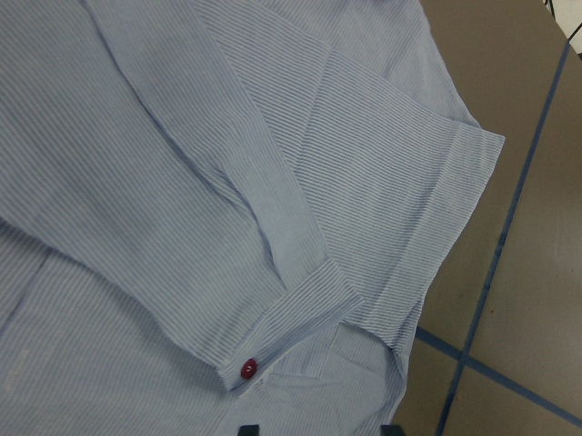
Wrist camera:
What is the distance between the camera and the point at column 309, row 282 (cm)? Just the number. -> 30.1
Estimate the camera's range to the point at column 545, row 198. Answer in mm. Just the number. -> 486
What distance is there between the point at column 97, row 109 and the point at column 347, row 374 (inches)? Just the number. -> 10.0
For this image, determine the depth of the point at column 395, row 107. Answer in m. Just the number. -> 0.349
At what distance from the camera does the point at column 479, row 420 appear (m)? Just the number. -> 0.428
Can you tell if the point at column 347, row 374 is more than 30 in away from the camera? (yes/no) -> no
